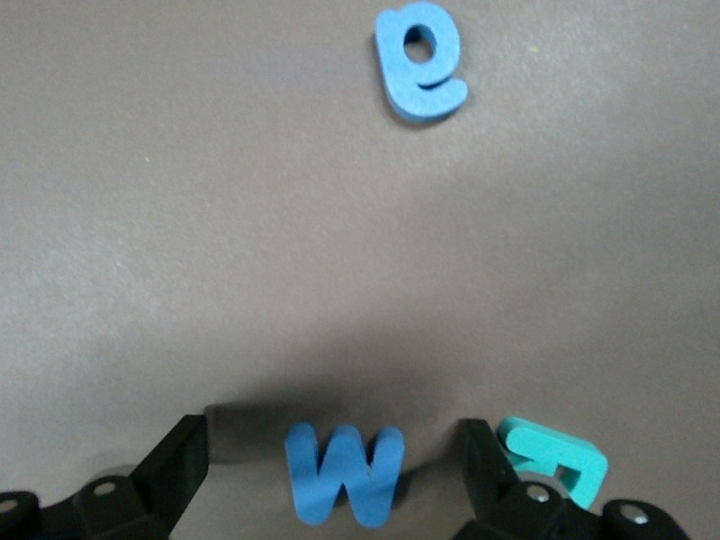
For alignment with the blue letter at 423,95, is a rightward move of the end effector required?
yes
